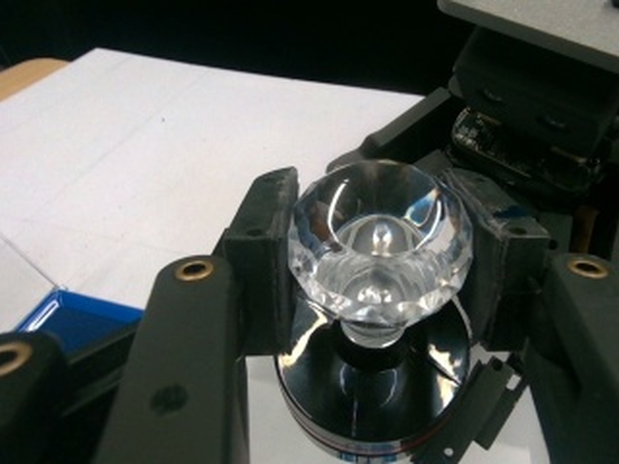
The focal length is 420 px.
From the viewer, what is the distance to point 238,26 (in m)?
0.84

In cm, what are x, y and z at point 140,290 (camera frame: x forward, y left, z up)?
(26.0, 10.1, -3.5)

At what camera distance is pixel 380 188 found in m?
0.10

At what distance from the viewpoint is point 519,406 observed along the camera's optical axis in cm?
20.2

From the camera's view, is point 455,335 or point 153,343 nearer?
point 153,343

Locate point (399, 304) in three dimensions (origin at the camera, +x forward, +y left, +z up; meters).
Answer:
(0.090, -0.020, -0.016)

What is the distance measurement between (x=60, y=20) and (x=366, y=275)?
3.928 ft

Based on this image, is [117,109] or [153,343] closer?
[153,343]

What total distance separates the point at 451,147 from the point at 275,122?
0.29m

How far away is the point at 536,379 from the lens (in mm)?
72

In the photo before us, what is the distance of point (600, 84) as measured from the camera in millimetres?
91

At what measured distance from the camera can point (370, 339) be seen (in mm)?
109

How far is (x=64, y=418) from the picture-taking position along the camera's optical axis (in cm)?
6.5

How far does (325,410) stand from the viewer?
11.3cm

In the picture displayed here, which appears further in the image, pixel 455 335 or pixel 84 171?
pixel 84 171

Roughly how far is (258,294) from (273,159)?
28.9cm

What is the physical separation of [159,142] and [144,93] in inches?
3.93

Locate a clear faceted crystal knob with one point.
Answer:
(380, 240)
